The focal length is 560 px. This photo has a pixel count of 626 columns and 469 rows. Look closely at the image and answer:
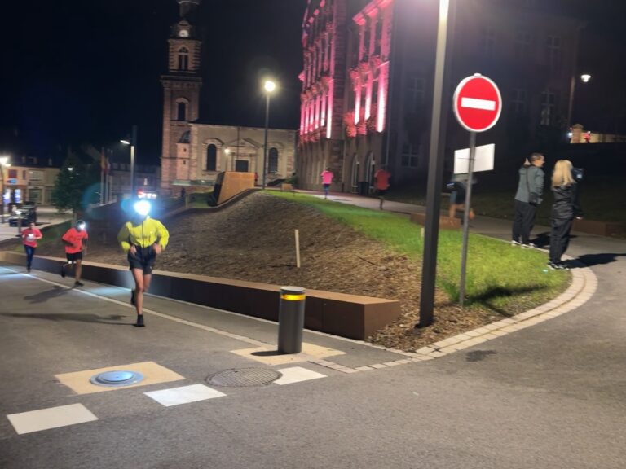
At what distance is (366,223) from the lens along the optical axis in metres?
15.3

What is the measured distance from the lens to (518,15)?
4336 centimetres

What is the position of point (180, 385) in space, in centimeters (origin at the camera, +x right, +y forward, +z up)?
(-136, 583, -155)

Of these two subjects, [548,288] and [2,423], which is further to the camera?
[548,288]

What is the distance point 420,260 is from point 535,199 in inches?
130

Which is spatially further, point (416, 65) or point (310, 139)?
point (310, 139)

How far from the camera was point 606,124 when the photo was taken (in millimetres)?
59970

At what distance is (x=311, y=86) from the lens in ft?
195

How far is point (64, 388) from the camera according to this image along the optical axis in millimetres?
5680

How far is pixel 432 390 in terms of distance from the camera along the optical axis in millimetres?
5611

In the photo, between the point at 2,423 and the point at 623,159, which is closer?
the point at 2,423

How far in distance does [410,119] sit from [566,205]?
99.6 feet

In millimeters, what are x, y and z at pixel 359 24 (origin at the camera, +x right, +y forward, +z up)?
(3828, 45922, 17184)

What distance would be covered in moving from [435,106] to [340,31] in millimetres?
45224

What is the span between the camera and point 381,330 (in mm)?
8338

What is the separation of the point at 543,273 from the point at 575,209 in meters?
1.33

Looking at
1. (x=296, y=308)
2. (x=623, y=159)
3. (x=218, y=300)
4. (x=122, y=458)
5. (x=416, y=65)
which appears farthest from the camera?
(x=416, y=65)

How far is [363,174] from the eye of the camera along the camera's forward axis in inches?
1696

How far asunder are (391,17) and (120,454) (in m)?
39.9

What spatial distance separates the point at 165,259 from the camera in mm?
20190

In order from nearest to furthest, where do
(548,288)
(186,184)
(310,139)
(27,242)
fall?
(548,288) < (27,242) < (310,139) < (186,184)

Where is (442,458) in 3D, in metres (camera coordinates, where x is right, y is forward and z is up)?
(0.93, 4.02, -1.61)

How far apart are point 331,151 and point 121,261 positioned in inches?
1062
